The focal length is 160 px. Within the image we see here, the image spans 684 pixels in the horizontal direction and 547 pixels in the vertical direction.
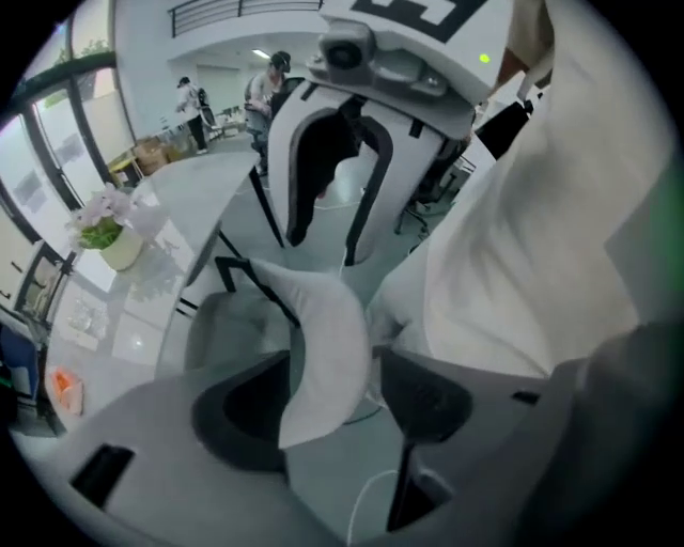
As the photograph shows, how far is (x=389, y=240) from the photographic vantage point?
61.69 inches

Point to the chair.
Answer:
(321, 321)

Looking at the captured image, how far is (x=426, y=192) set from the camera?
123.6cm
